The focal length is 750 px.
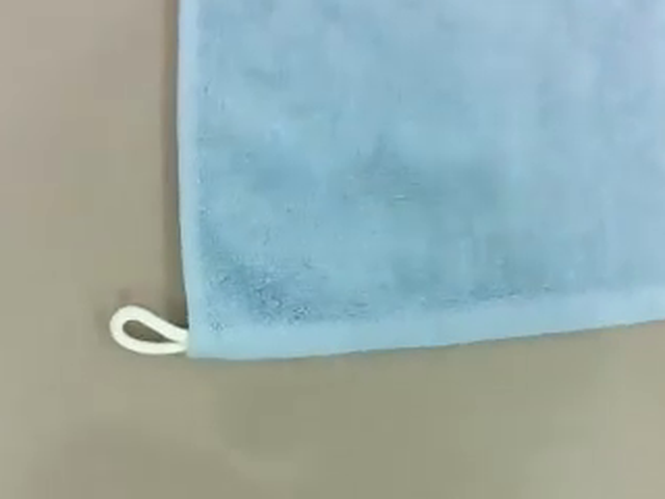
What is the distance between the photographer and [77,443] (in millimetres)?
297

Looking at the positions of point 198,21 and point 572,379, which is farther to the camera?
point 572,379

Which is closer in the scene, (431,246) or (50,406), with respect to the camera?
(50,406)

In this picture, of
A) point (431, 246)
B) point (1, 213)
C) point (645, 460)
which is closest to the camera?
point (1, 213)

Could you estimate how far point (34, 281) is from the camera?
27.8 centimetres

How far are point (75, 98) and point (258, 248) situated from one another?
0.09 m

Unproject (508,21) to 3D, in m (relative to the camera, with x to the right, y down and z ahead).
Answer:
(0.074, -0.100, 0.312)

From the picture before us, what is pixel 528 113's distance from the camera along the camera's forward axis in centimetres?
32.4

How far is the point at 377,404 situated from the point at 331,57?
0.15 m

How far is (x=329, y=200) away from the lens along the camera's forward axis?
307mm

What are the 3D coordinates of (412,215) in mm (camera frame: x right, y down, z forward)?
(34, -15, 319)

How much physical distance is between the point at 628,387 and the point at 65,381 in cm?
28.4

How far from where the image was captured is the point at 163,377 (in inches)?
11.93

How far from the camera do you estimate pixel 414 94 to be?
308 mm

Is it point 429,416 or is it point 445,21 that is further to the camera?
point 429,416

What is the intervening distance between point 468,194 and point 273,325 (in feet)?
0.33

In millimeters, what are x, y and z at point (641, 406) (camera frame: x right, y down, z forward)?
(171, 83, 387)

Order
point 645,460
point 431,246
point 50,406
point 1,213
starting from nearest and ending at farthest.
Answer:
1. point 1,213
2. point 50,406
3. point 431,246
4. point 645,460

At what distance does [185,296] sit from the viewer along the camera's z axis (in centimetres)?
29.9

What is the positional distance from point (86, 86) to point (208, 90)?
0.05m

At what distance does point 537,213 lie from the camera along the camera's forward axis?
0.34 meters

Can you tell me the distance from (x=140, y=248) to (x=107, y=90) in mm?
63

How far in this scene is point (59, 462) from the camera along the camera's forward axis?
0.30 m
